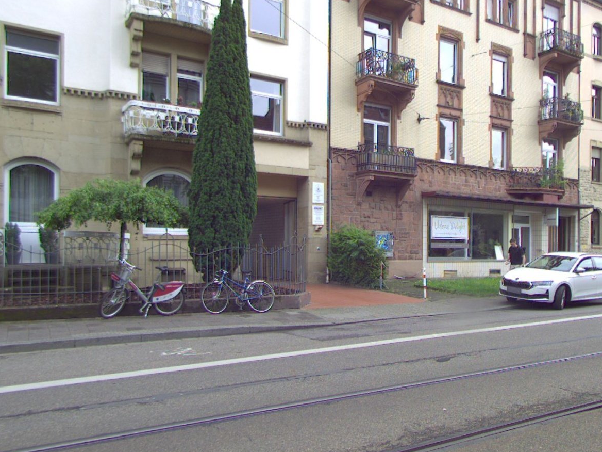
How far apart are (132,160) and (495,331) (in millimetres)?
11385

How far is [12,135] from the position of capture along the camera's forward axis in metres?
15.0

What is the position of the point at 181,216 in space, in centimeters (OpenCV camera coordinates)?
(-301, -21, 1307)

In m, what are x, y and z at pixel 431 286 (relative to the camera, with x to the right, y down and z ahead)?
(4.44, 1.98, 17.00)

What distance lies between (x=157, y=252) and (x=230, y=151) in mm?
5596

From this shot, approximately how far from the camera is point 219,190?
467 inches

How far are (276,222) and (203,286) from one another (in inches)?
401

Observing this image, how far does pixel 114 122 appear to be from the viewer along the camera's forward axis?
15890 millimetres

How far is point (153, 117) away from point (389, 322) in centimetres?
1036

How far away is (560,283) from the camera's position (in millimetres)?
13282

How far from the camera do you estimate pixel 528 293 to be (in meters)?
13.3

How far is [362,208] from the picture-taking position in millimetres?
20572

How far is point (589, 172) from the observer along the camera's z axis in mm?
28983

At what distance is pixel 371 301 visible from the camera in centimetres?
1333

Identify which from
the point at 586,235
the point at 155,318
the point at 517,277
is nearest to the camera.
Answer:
the point at 155,318

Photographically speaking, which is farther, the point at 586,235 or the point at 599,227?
the point at 586,235

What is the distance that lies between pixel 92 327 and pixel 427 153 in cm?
1704

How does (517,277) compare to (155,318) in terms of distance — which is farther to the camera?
(517,277)

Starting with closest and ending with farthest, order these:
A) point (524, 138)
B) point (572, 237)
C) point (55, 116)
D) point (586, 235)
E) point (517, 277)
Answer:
point (517, 277)
point (55, 116)
point (524, 138)
point (572, 237)
point (586, 235)

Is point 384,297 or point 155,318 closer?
point 155,318

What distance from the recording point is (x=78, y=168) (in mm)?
15733

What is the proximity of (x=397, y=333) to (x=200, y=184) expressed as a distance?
5716 mm

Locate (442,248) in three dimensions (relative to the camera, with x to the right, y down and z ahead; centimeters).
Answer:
(773, 118, 2725)
